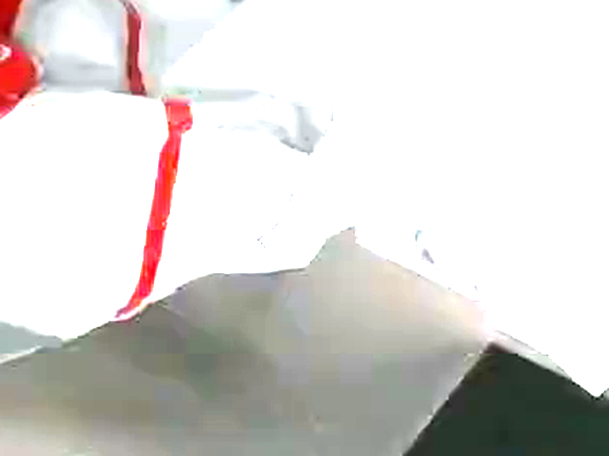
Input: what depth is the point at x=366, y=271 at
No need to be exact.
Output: 26 cm
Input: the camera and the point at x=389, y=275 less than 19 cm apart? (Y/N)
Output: N
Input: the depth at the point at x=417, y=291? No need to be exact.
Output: 27 cm
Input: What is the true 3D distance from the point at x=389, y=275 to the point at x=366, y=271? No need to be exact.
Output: 1 cm
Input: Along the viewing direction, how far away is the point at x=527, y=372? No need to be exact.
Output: 30 cm
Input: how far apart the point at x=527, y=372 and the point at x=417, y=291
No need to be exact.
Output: 6 cm
